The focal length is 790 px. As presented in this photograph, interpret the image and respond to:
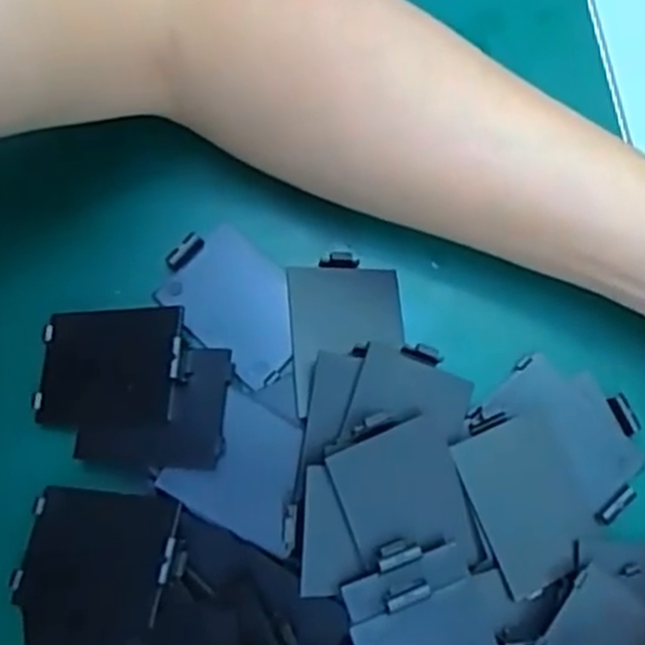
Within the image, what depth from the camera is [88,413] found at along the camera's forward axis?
1.015 ft

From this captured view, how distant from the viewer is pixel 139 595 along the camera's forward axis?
0.282 metres

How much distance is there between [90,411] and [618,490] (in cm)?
20.7

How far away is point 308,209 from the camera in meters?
0.326

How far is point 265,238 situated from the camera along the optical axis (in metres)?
0.333

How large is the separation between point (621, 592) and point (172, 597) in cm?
16.5

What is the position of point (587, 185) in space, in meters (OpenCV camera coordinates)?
(0.091, -0.047, 0.268)

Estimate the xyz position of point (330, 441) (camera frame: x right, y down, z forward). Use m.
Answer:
(0.003, 0.043, 0.284)

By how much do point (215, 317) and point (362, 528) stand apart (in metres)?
0.110

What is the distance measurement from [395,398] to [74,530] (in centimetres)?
13.2

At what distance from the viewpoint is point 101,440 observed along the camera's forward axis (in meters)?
0.304

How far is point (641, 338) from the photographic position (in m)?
0.312

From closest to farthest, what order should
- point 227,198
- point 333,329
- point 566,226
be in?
1. point 566,226
2. point 333,329
3. point 227,198

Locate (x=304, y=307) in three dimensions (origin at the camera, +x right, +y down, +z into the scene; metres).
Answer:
(-0.007, -0.006, 0.306)

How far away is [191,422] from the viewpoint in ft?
0.967

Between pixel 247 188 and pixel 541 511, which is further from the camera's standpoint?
pixel 247 188

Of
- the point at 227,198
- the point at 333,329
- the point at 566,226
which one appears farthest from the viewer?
the point at 227,198

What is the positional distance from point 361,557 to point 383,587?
0.042 feet

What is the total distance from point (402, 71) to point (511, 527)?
17.1cm

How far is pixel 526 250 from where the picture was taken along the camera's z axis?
0.292 metres

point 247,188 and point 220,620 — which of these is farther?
point 247,188

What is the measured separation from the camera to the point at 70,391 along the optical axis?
12.38 inches
